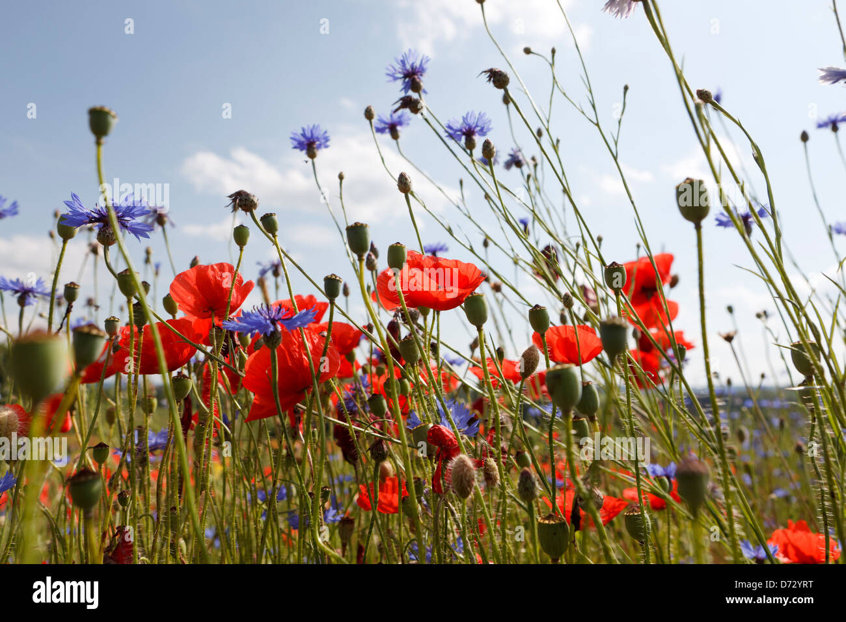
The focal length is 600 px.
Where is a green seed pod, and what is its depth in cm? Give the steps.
Location: (39, 363)
Opposite edges: (33, 402), (45, 331)
Size in pixels = √((45 - 33)² + (402 - 331)²) = 72 px
Actual size ≈ 1.9 cm
Depth = focal length × actual size / size in pixels = 600 × 1.9 / 72 = 15.8 cm
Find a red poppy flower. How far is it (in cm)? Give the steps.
Location: (429, 283)
Opposite edges: (377, 287), (484, 278)
Size in pixels = √((484 - 377)² + (287 - 278)²) = 107 px
Actual size ≈ 6.3 cm
Depth = focal length × actual size / size in pixels = 600 × 6.3 / 107 = 35.3 cm
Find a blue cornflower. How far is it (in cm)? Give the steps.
Location: (270, 320)
Opposite edges: (222, 325), (316, 314)
Size in pixels = √((316 - 222)² + (325 - 314)²) = 95 px
Actual size ≈ 4.4 cm
Depth = focal length × actual size / size in pixels = 600 × 4.4 / 95 = 27.8 cm
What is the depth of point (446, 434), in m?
0.279
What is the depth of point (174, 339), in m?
0.334
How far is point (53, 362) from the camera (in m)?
0.162
